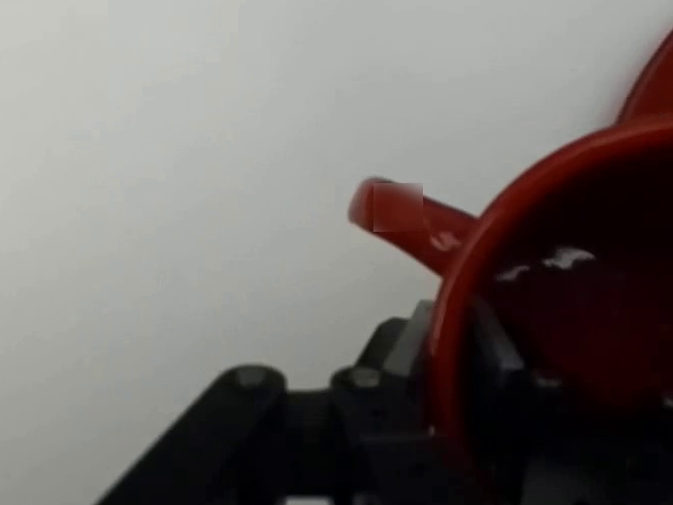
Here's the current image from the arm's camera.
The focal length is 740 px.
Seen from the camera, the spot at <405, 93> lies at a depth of 34.9 cm.
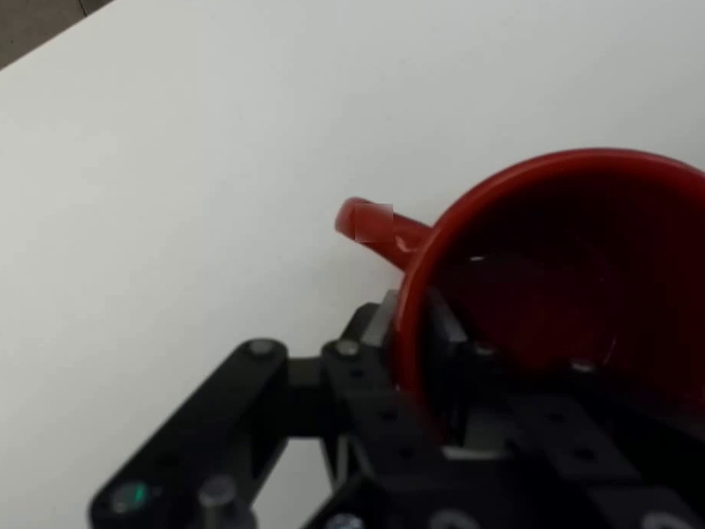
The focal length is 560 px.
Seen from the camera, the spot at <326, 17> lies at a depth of 23.6 cm.
